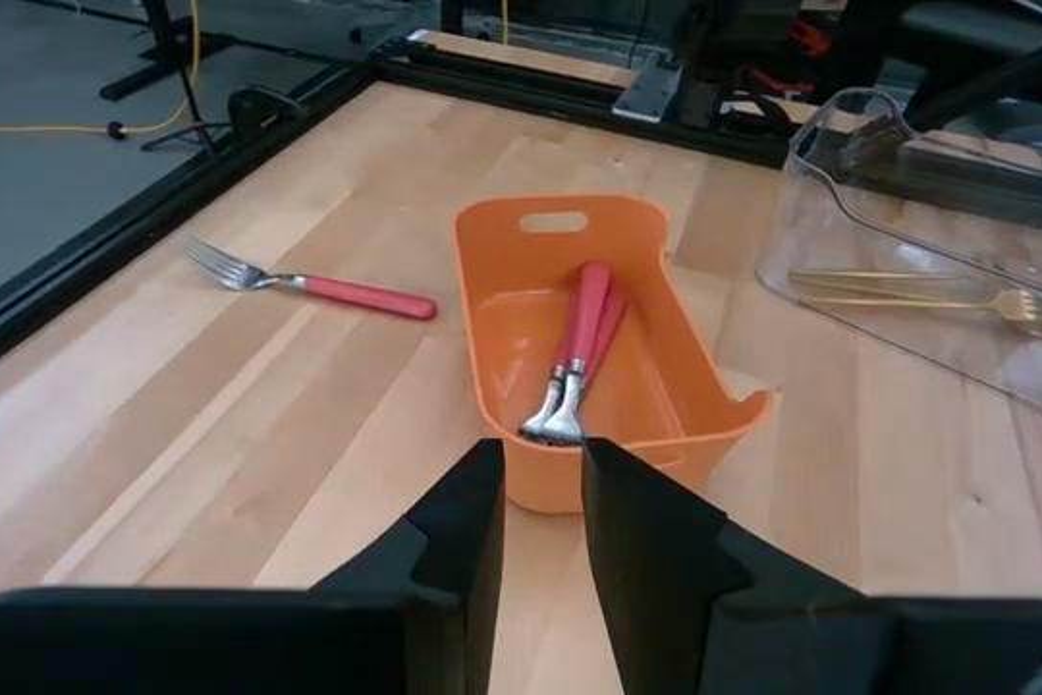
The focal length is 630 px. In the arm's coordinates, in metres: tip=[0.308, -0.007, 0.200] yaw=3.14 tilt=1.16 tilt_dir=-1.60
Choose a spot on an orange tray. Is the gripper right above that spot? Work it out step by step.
Orange tray: pixel (603, 377)
Spot straight below the gripper: below the image
Error right in the image ≈ 0.081 m
Error up in the image ≈ 0.219 m
Image right, in the arm's axes = (cos(yaw), sin(yaw)) = (cos(3.14), sin(3.14)) = (-1.000, 0.002)
Image up, in the arm's axes = (-sin(yaw), cos(yaw)) = (-0.002, -1.000)
Move = error right × image right + error up × image up = 0.081 × (-1.000, 0.002) + 0.219 × (-0.002, -1.000) = (-0.081, -0.219) m
Target = tip + move = (0.308, -0.007) + (-0.081, -0.219) = (0.227, -0.226) m
Length of the move = √((-0.081)² + (-0.219)²) = 0.233 m
Lined up (within 0.02 m)? 0.233 ≥ 0.02, so no
